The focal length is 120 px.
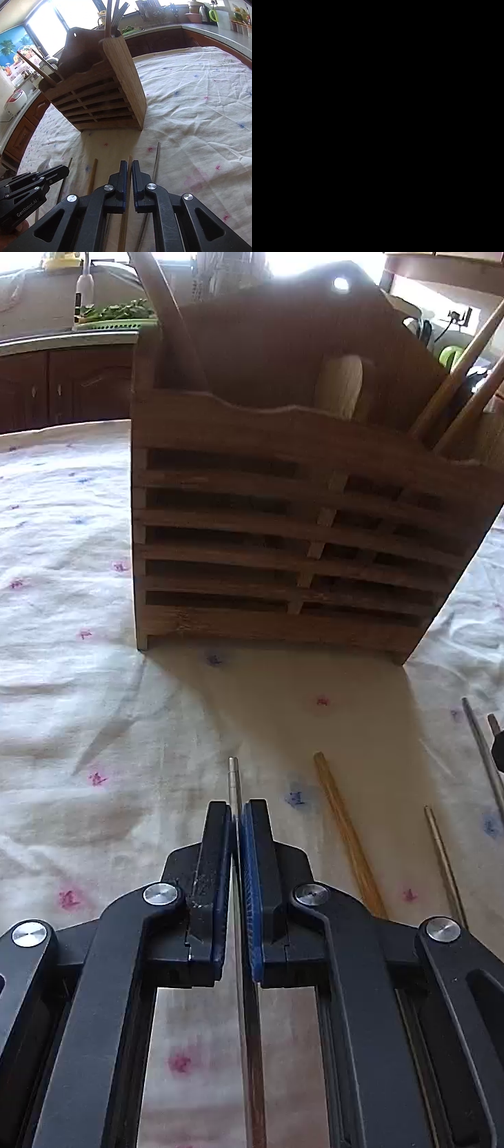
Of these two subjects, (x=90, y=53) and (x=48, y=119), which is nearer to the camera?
(x=90, y=53)

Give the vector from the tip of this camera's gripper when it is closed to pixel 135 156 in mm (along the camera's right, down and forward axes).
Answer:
(10, -2, 32)

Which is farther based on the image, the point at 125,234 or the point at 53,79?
the point at 53,79

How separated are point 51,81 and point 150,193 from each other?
21.5cm

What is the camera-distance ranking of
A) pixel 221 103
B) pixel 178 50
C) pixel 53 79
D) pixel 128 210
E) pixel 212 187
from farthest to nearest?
pixel 178 50, pixel 53 79, pixel 221 103, pixel 128 210, pixel 212 187

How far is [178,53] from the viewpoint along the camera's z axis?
1.076 feet

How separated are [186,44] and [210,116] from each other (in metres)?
1.064

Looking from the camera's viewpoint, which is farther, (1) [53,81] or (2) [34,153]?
(2) [34,153]

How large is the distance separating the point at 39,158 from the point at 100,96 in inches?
10.18

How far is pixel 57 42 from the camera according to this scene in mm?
1484

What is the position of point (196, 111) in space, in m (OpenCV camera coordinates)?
(0.111, -0.025, 0.165)

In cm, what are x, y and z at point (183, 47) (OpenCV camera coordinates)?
(52.7, -74.4, 84.6)

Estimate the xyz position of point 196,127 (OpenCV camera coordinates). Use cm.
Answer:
(9.9, 0.1, 14.8)

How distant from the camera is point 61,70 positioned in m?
0.186

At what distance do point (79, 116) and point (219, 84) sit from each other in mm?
281

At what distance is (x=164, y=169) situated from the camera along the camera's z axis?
132mm

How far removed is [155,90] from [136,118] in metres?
0.103

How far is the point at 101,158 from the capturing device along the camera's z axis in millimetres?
178

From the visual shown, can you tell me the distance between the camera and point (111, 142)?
0.633 feet

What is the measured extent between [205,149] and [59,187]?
0.239 metres

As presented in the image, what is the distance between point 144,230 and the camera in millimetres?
92

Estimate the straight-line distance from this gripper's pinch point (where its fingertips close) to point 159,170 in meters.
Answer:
0.039

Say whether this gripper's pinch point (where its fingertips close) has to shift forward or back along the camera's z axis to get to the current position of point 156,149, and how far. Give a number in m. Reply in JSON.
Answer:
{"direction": "forward", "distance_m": 0.026}

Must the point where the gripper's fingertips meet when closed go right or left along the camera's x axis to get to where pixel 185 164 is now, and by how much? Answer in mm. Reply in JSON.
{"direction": "right", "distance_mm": 68}

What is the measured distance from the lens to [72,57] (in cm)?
16.7

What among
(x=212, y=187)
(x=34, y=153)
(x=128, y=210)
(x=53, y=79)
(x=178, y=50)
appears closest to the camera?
(x=212, y=187)

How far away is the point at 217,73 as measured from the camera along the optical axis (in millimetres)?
201
